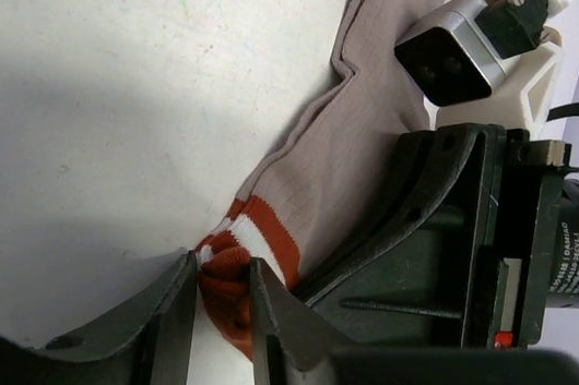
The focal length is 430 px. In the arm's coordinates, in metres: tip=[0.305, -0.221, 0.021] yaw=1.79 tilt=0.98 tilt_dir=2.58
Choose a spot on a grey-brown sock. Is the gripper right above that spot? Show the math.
Grey-brown sock: pixel (355, 158)
Where the gripper would land: (221, 265)
Error right in the image ≈ 0.087 m
Error up in the image ≈ 0.031 m
Image right, in the arm's axes = (cos(yaw), sin(yaw)) = (cos(1.79), sin(1.79)) = (-0.217, 0.976)
Image up, in the arm's axes = (-sin(yaw), cos(yaw)) = (-0.976, -0.217)
Move = error right * image right + error up * image up = 0.087 * (-0.217, 0.976) + 0.031 * (-0.976, -0.217) = (-0.049, 0.078) m
Goal = tip + move = (0.305, -0.221) + (-0.049, 0.078) = (0.256, -0.143) m
Distance to move = sqrt((-0.049)^2 + 0.078^2) = 0.092 m
Lined up (within 0.02 m)? 0.092 >= 0.02, so no
